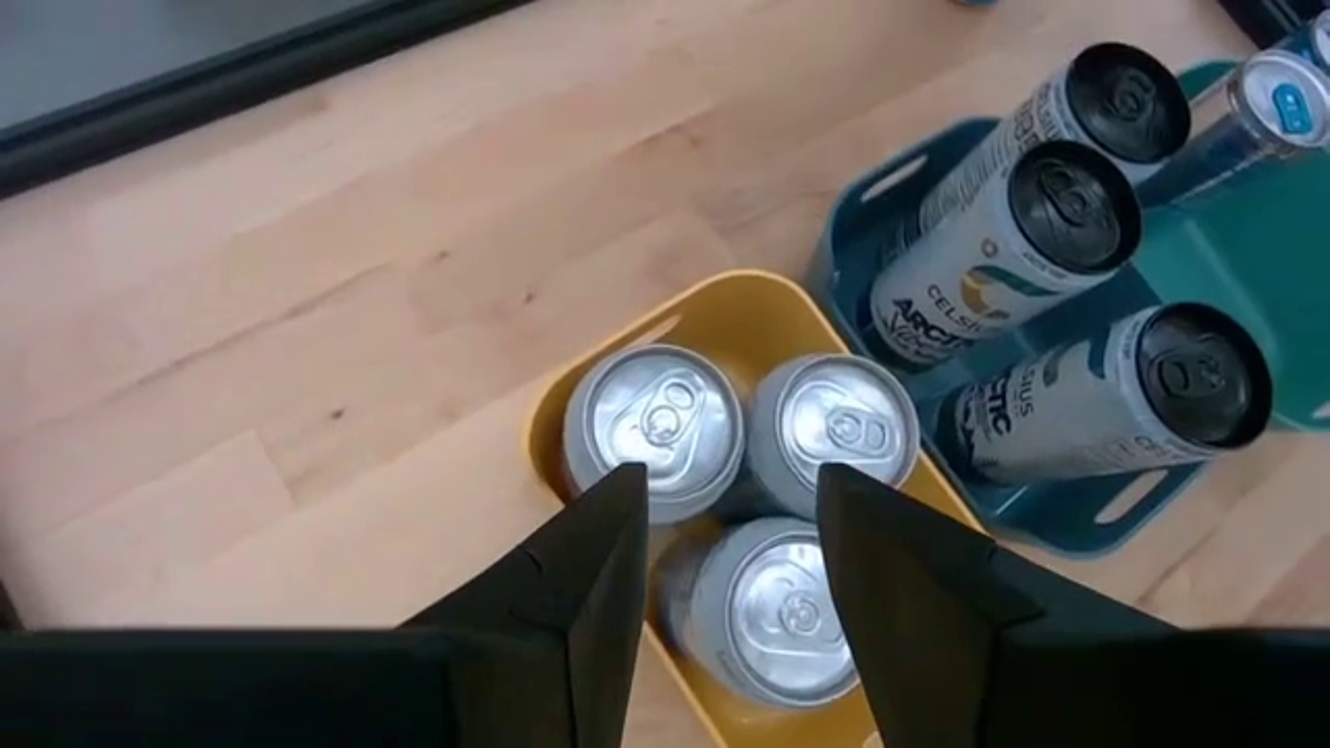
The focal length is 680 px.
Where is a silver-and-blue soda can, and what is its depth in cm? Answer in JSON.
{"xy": [1262, 111], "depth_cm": 30.6}
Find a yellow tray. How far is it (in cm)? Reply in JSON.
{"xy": [745, 318], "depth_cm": 32.1}
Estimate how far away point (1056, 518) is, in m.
0.35
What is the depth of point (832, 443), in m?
0.24
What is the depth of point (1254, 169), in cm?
32.6
